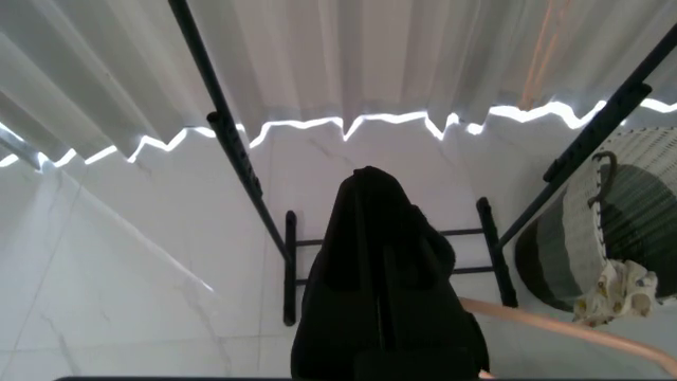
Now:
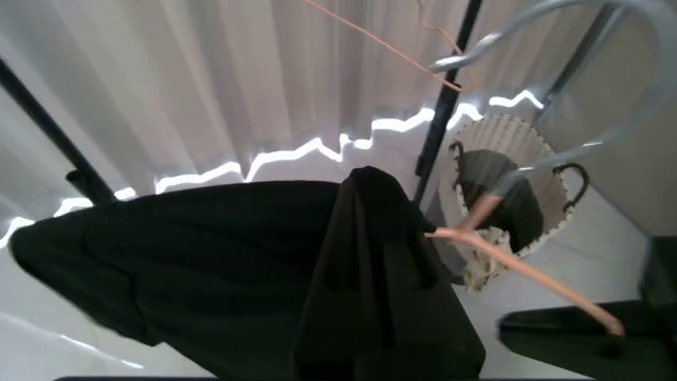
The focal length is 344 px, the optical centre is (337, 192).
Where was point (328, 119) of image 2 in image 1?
[443, 94]
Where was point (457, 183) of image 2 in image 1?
[596, 200]
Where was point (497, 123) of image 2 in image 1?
[661, 137]
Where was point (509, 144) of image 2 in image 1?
[669, 165]
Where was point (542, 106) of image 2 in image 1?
out of view
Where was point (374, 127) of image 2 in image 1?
[491, 113]
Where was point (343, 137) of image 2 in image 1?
[452, 116]
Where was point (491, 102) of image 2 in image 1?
[643, 103]
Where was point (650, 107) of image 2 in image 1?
out of view
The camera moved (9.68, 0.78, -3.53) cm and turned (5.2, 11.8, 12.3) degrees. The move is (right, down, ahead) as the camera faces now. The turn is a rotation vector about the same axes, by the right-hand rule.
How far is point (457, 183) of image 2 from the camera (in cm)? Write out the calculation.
Match in image 1: (596, 200)
Lens distortion: small
Without the rotation = (596, 200) rotated by (-5.2, -11.8, -12.3) degrees = (499, 186)
Parallax in x = 499 - 457 = 42 px
Pixels from centre = 499 - 337 = 162 px
Depth = (focal length * move right - pixels from centre * move ahead) / parallax = (344 * 9.68 - 162 * (-3.53)) / 42 = (3329.92 - (-571.86)) / 42 = 3901.78 / 42 = 92.9 cm
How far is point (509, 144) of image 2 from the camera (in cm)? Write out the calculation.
Match in image 1: (669, 165)
Lens distortion: small
Without the rotation = (669, 165) rotated by (-5.2, -11.8, -12.3) degrees = (544, 146)
Parallax in x = 544 - 509 = 35 px
Pixels from centre = 544 - 337 = 207 px
Depth = (focal length * move right - pixels from centre * move ahead) / parallax = (344 * 9.68 - 207 * (-3.53)) / 35 = (3329.92 - (-730.71)) / 35 = 4060.63 / 35 = 116.0 cm
